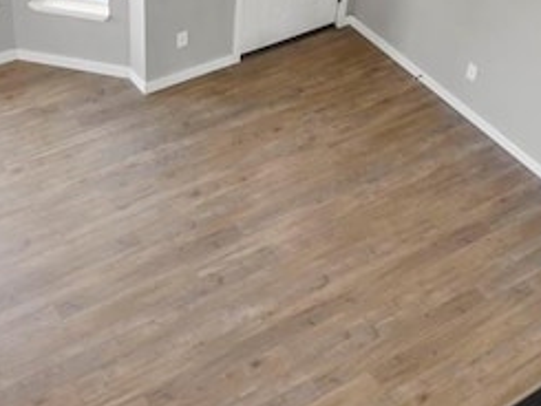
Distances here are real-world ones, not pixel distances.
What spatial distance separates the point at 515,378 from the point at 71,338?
2.32 meters

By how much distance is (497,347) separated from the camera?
15.7ft

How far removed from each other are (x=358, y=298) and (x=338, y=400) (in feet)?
2.20

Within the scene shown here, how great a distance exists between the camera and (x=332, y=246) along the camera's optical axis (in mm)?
5231

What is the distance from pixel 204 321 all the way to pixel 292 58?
2.60m

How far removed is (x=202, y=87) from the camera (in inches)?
246

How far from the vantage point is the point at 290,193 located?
5532 millimetres

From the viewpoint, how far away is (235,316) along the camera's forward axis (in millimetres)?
4794

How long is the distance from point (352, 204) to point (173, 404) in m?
1.79

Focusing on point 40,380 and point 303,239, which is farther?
point 303,239

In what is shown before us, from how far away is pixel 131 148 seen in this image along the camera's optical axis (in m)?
5.69

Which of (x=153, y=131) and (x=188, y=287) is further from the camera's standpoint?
(x=153, y=131)

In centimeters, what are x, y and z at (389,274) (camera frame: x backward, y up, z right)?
(-510, -40, 69)

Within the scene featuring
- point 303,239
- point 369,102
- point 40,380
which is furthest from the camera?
point 369,102

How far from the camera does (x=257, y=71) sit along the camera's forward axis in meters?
6.44

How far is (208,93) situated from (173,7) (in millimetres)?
692

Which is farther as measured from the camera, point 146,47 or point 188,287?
point 146,47

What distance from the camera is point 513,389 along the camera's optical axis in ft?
15.1

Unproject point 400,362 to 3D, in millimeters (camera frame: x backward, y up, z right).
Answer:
(-4671, -826, 679)

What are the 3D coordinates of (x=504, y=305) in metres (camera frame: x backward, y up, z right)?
(-5.00, -0.57, 1.32)

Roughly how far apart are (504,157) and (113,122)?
8.80 feet

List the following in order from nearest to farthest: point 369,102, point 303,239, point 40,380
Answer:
point 40,380, point 303,239, point 369,102

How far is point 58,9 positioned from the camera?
6007mm
